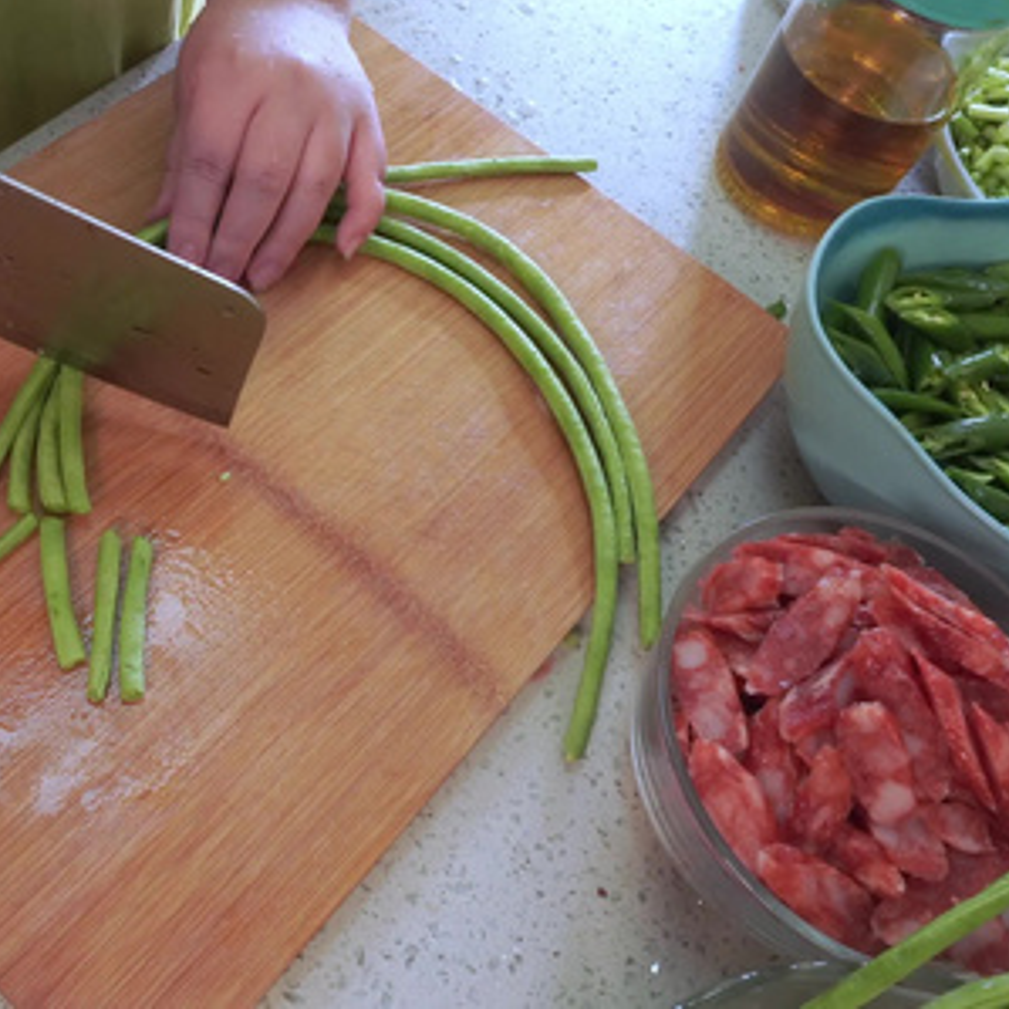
Question: Estimate how far the long yard-long bean @ (571, 443) lies from the clear plastic container @ (713, 845) in the physical scene. (in cm)
Answer: Best guess: 17.9cm.

Question: Give an estimate of the distance between the sliced raw meat @ (906, 706) and the cut bean segment @ (106, 615). (in cm)
Answer: Around 26.4cm, point to point.

Question: Looking at the long yard-long bean @ (571, 443), how wide is it, in cm?
Answer: The long yard-long bean @ (571, 443): about 0.9cm.

Question: Where along the depth axis is the clear plastic container @ (713, 845), counting from the camera, in cm?
Answer: About 44.3cm from the camera.

Question: What's the actual width across the cut bean segment @ (106, 615), in cm?
Answer: 0.7cm

Question: How long do you think the cut bean segment @ (106, 615) is, in cm?
Answer: 5.8cm, roughly.

